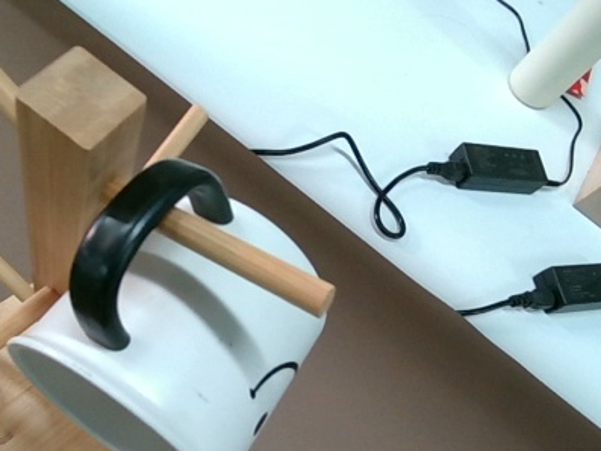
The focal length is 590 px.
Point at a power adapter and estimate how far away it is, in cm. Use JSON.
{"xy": [583, 286], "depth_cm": 61.2}
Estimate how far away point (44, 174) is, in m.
0.172
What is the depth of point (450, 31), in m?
0.767
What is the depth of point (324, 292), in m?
0.151
